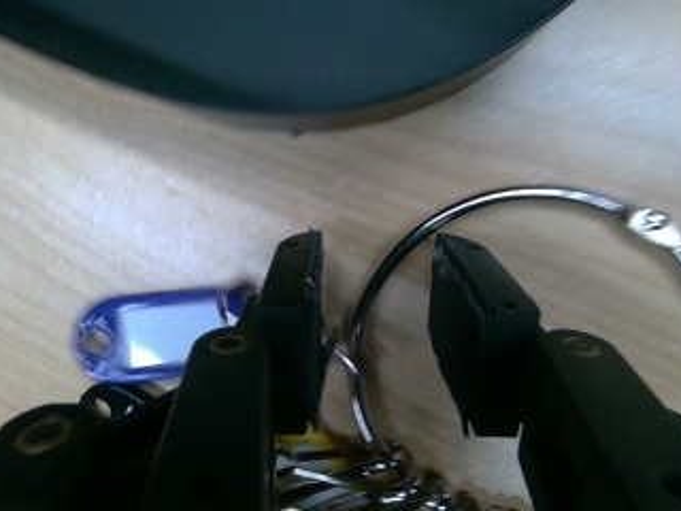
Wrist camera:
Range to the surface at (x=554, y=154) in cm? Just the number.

10.4

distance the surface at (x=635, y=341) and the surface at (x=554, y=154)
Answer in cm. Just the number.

4.9

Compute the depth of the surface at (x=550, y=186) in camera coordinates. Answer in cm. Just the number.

10.5

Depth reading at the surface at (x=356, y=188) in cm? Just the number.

10.9

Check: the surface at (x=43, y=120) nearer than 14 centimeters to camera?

Yes.

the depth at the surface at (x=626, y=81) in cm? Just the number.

10.0

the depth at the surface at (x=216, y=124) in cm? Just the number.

10.9

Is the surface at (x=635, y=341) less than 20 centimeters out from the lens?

Yes.

